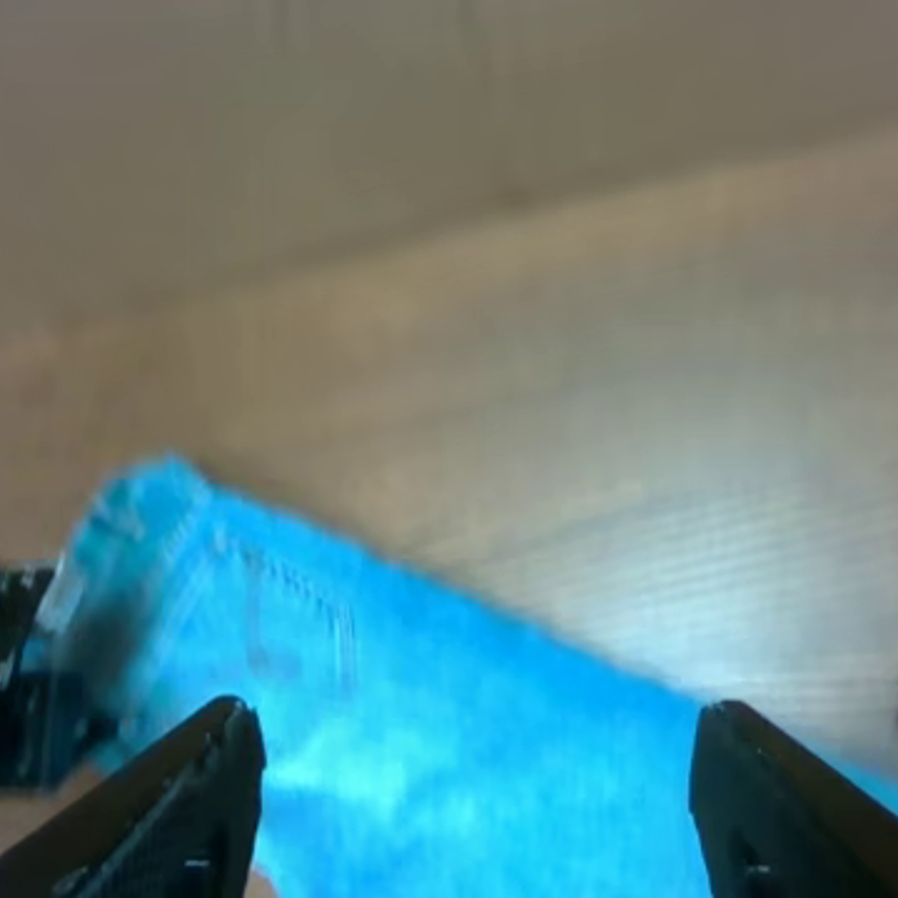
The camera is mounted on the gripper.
Question: The denim at pixel [477, 769]: still ahead of the fingertips after they advance 50 cm in the direction they face? Answer yes or no.
Answer: no

